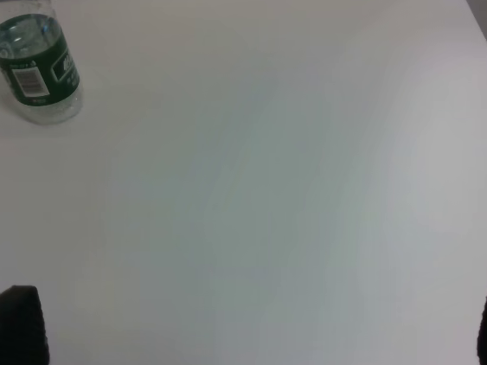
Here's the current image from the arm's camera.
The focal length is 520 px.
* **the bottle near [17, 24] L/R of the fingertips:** left
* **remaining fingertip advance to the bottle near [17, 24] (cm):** 30.7
